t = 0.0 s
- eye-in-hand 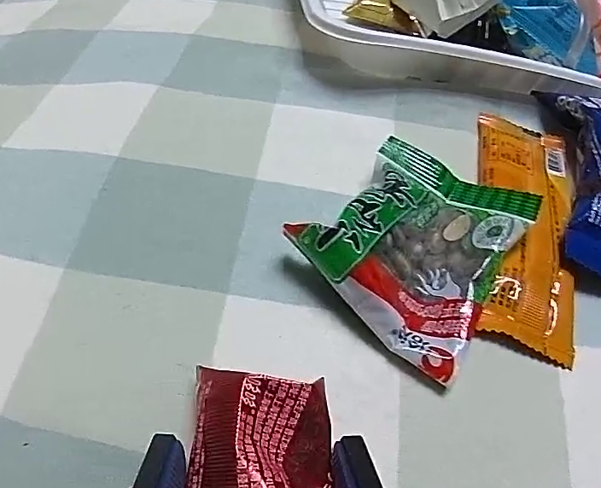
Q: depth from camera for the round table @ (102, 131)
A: 0.20 m
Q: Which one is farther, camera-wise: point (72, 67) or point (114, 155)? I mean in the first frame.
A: point (72, 67)
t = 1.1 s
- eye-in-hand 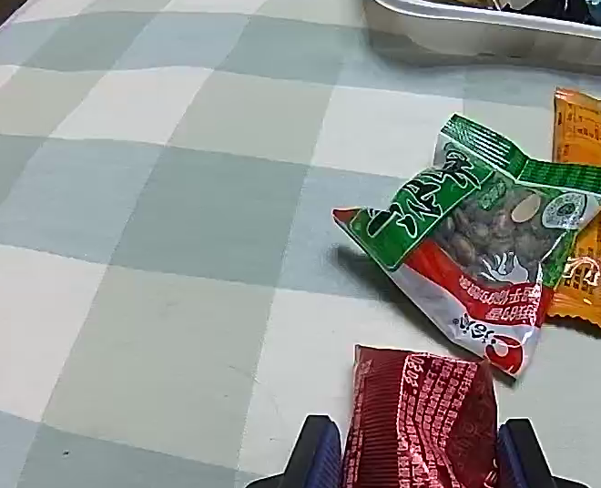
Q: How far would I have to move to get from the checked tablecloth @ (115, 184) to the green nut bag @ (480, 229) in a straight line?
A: 0.12 m
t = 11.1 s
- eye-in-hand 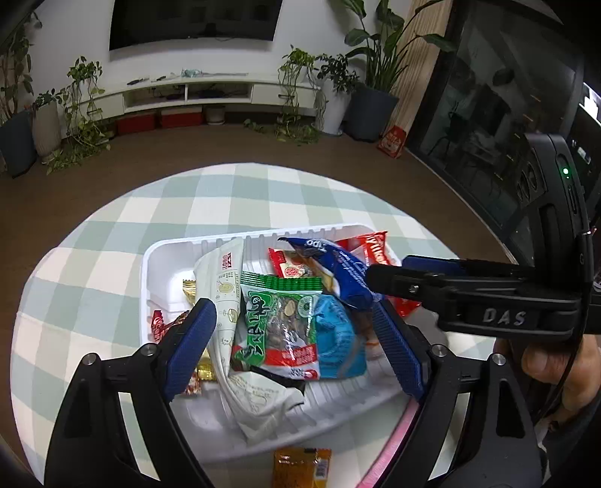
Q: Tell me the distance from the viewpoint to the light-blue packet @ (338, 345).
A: 0.16 m
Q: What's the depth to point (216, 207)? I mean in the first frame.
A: 0.18 m
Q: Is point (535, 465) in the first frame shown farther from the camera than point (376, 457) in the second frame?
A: yes
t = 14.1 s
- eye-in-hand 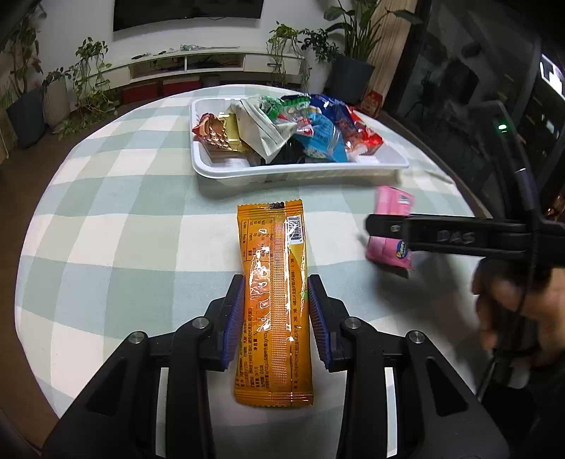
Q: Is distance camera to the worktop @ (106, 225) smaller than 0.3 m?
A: yes
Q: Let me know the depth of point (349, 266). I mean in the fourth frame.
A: 0.17 m
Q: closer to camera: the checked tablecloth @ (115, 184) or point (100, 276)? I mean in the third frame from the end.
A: point (100, 276)
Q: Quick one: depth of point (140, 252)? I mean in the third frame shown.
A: 0.22 m
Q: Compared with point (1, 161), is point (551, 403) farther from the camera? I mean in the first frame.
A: no
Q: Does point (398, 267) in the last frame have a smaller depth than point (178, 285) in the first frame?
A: no
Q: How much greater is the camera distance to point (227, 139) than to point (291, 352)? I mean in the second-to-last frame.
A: 1.34 m
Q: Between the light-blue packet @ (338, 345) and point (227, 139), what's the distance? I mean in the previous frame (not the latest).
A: 1.61 m
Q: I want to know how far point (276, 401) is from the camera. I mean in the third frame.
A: 0.11 m
